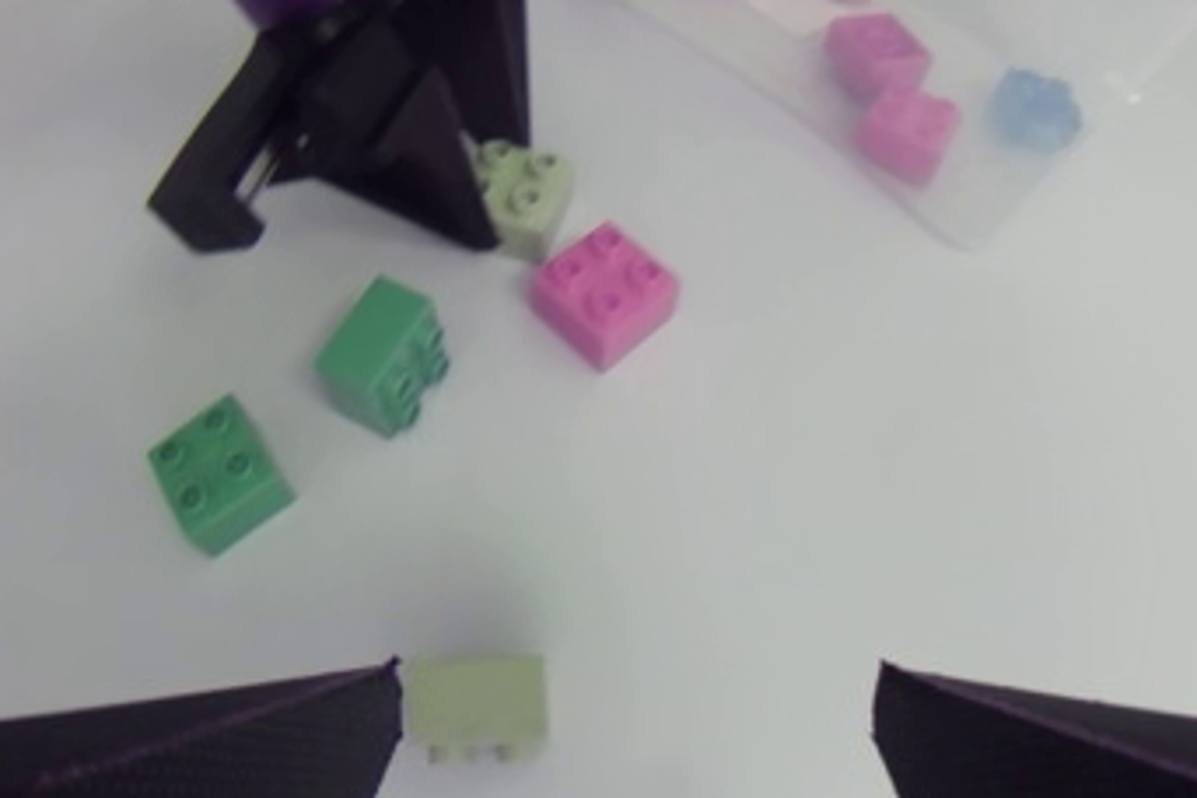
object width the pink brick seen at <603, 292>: 34 mm
